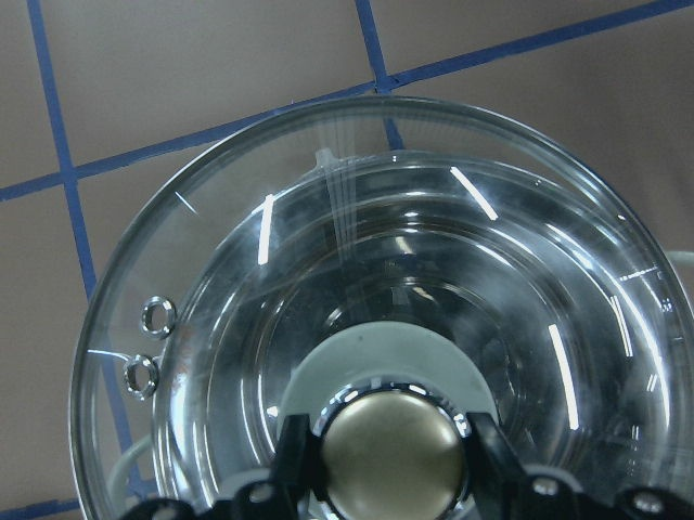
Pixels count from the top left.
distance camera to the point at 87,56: 38.0 cm
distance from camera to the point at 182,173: 21.2 cm
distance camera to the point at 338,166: 23.2 cm
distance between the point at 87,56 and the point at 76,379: 28.3 cm
